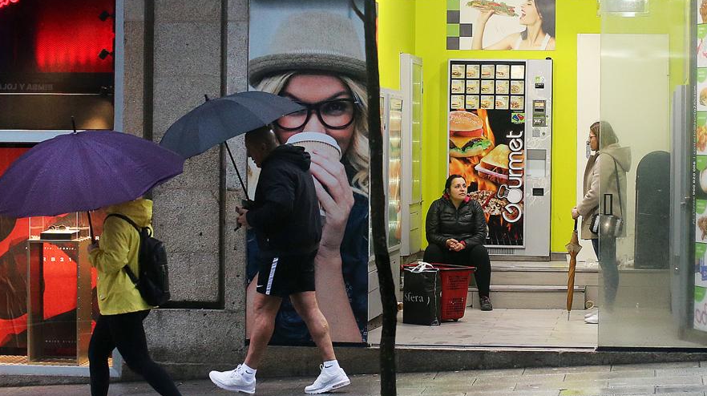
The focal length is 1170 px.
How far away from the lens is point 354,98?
8948mm

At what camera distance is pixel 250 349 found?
26.5 ft

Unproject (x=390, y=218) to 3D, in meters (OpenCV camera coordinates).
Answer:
(0.37, 0.20, 11.49)

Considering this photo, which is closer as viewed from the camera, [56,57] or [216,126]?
[216,126]

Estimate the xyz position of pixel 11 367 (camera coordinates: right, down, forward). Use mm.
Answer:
(-2718, 1347, 9362)

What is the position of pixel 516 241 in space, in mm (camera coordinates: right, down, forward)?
(1817, 487, 12964)

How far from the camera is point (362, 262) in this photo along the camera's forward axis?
9.01 metres

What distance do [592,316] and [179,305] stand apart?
12.6 feet

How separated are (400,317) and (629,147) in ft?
10.2

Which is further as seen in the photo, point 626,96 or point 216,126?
point 626,96

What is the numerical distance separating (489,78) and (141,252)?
6.91 meters

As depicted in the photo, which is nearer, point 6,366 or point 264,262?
point 264,262

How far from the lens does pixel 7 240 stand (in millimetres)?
9412

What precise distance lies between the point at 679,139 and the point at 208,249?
12.3 feet

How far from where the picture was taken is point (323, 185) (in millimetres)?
9038

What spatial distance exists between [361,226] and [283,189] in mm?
1574

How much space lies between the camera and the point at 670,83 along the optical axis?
349 inches

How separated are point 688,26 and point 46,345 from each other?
5.62 m

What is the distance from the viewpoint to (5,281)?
9.46 metres

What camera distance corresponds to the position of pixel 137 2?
29.6 ft

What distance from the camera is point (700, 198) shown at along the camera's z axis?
8.87 metres
